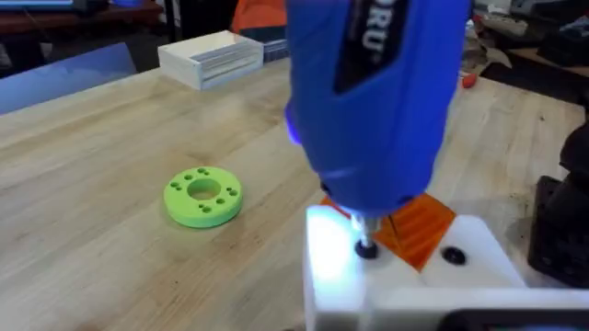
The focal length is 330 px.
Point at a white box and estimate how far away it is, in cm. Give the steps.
Location: (212, 56)
Opposite edges: (162, 72), (263, 48)
Span in pixels = √((263 − 162)² + (72 − 48)²) = 104 px
Actual span ≈ 21.5 cm
Distance from the camera = focal length × actual span / span in pixels = 330 × 21.5 / 104 = 68.2 cm
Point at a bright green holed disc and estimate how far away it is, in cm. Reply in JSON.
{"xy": [203, 195], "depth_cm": 40.1}
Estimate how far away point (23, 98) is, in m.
1.220
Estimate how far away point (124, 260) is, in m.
0.324
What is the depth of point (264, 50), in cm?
74.5
